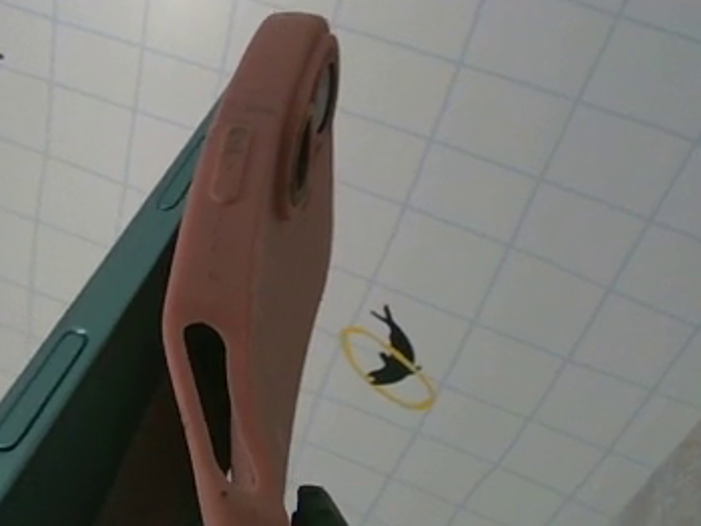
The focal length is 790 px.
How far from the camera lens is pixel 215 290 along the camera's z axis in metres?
0.086

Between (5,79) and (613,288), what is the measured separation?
20.62 inches

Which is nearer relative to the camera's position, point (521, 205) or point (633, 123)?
point (633, 123)

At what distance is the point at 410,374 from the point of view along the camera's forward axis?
0.721 m

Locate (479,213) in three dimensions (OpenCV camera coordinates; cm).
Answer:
(9.6, -3.8, 61.6)

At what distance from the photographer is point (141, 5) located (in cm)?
57.8

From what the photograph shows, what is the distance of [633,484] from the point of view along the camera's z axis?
0.731 meters

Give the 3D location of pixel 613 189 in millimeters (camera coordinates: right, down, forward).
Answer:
(184, -52, 581)

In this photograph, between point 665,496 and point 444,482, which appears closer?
point 665,496

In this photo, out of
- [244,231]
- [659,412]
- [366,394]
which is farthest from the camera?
[366,394]

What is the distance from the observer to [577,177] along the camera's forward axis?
582mm

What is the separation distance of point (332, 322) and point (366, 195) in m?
0.136

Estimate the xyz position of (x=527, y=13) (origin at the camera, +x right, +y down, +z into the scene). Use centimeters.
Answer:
(11.4, -16.3, 52.6)

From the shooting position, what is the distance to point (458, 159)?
1.953ft

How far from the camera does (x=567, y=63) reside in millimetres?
539

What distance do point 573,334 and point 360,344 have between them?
0.588 ft

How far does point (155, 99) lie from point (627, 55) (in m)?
0.347

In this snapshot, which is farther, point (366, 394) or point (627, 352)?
point (366, 394)

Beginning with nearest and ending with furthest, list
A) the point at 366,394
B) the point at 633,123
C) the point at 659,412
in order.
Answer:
the point at 633,123 → the point at 659,412 → the point at 366,394

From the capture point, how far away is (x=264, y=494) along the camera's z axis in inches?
3.23

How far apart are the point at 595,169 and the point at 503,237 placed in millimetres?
86

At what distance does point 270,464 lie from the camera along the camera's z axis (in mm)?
85

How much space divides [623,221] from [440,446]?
0.287 m
